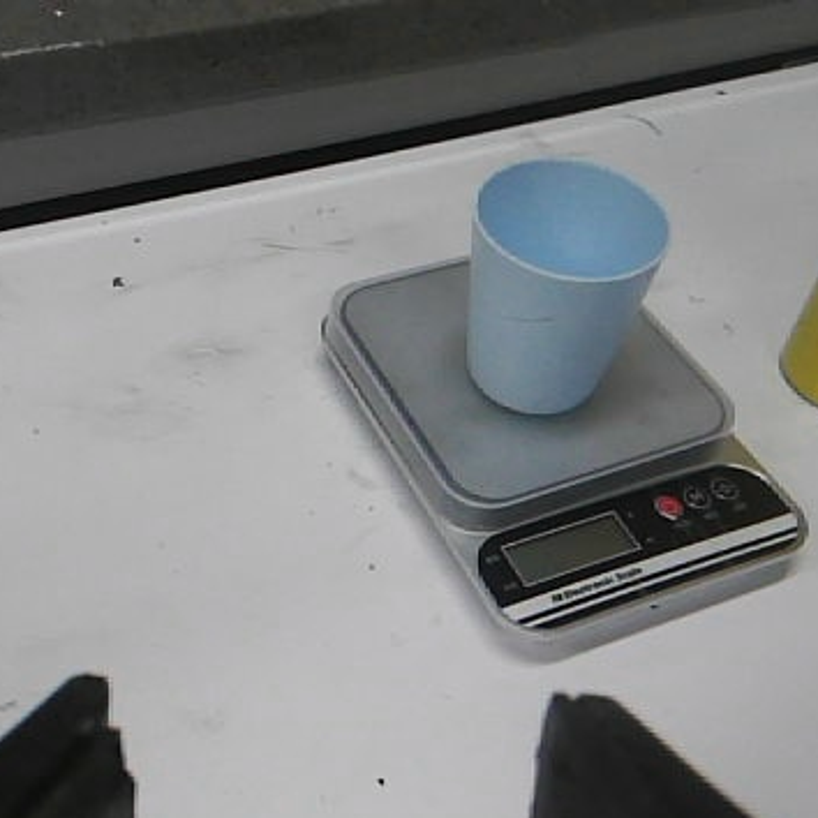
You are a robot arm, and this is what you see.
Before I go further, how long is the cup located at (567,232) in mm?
Approx. 101 mm.
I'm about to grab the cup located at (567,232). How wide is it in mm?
Approx. 67 mm.
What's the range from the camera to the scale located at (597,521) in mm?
Approx. 464 mm.
